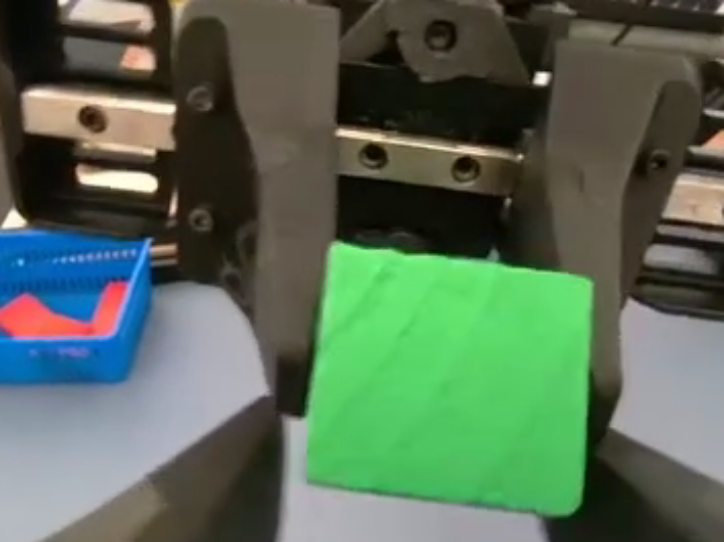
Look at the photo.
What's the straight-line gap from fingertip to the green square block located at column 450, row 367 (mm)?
35 millimetres
